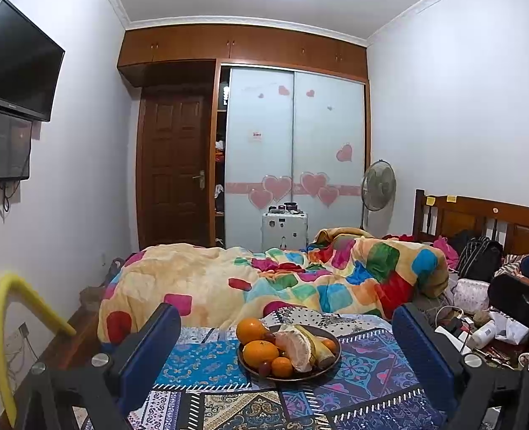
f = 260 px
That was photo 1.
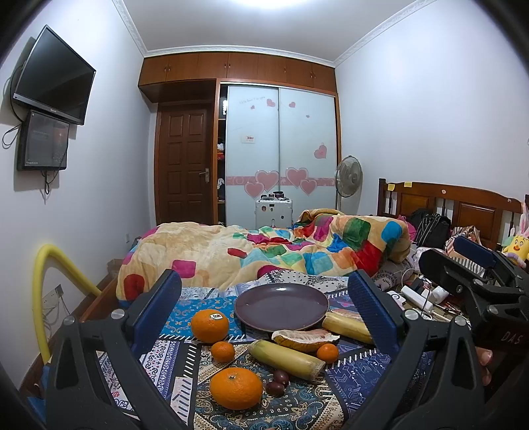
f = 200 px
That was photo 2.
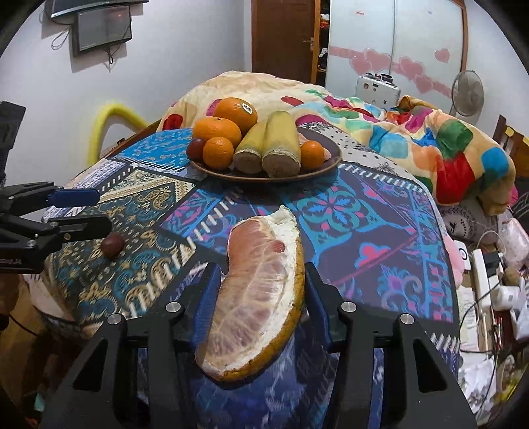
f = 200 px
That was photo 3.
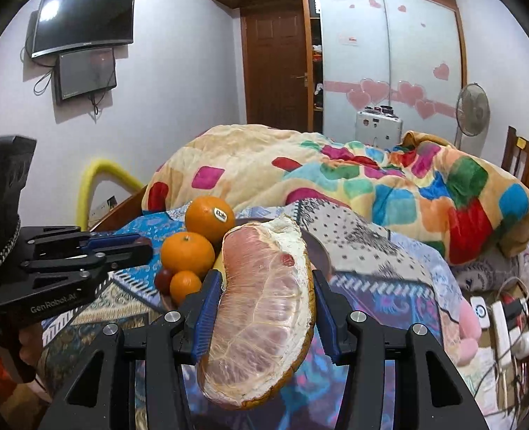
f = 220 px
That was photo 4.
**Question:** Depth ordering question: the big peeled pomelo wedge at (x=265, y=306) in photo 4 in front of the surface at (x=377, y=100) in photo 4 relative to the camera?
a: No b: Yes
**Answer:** b

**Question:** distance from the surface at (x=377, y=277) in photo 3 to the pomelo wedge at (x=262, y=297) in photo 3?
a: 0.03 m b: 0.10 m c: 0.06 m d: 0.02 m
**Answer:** b

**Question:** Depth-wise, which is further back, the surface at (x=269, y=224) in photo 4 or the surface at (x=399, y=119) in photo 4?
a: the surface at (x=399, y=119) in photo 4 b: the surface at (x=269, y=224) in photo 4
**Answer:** a

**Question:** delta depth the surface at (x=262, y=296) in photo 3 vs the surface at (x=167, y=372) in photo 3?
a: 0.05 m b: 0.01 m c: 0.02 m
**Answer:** a

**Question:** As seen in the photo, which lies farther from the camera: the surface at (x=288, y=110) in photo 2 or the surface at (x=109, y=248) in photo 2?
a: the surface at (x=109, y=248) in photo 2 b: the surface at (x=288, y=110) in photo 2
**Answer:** b

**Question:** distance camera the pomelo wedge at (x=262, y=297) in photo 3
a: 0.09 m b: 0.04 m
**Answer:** a

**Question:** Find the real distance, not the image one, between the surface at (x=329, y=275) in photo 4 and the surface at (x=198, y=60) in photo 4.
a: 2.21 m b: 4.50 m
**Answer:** a

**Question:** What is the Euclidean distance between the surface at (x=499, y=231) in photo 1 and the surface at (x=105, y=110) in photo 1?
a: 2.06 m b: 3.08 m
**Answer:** b

